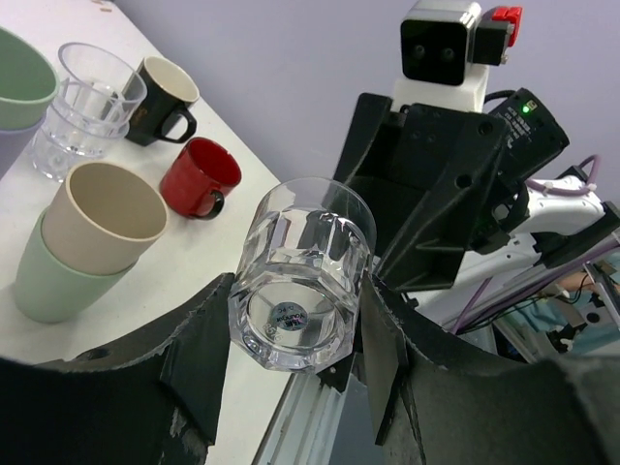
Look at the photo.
> In terms of distance from the camera, does the spot at pixel 202,277 exceed the spot at pixel 298,315?
yes
> Tell me the distance from the camera to the spot at pixel 59,45. Give it in centimeters. Round it. Reply in plain English.
Its depth is about 57 cm.
> how far between the spot at pixel 327,23 and the spot at pixel 298,315
Give it in centimeters. Round it. Reply in plain English.
It comes to 74 cm.
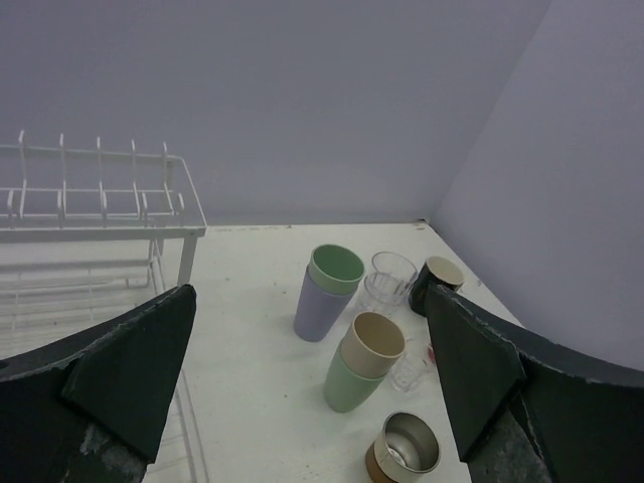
> In terms of distance from the camera, does the spot at pixel 159,72 exceed the spot at pixel 557,215?
no
> Tell me the distance from the camera to the spot at pixel 591,84. Give it in centimeters. Round it. Reply in plain English.
Its depth is about 81 cm.
> how far between the spot at pixel 159,72 and the spot at pixel 419,60
Give it in centimeters. Round it. Reply in plain English.
It comes to 52 cm.
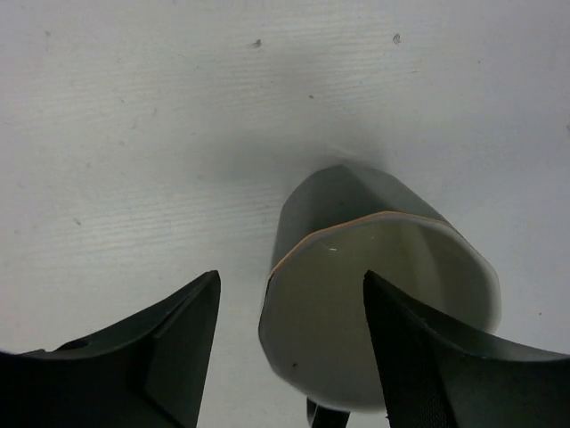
> In terms of distance from the camera, does the spot at pixel 130,20 exceed the spot at pixel 277,397?
no
> Tell me the distance from the camera to the spot at pixel 100,361. Give it in centimeters. Round it. Reply in plain English.
Its depth is about 6 cm.
> how far between the spot at pixel 190,20 and the spot at pixel 383,76
Give it in centimeters. Round it. Reply in plain English.
It comes to 11 cm.
